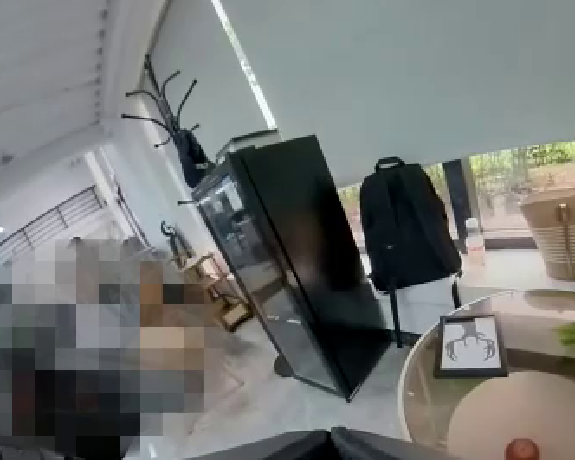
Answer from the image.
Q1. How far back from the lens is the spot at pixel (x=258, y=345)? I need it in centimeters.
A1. 202 centimeters from the camera.

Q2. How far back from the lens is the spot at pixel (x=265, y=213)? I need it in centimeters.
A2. 94 centimeters from the camera.

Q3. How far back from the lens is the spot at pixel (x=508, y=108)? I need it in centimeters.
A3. 73 centimeters from the camera.

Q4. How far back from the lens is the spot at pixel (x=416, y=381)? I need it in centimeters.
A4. 50 centimeters from the camera.

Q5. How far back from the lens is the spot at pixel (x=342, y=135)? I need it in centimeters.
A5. 131 centimeters from the camera.

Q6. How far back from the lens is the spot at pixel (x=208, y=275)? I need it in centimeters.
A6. 290 centimeters from the camera.

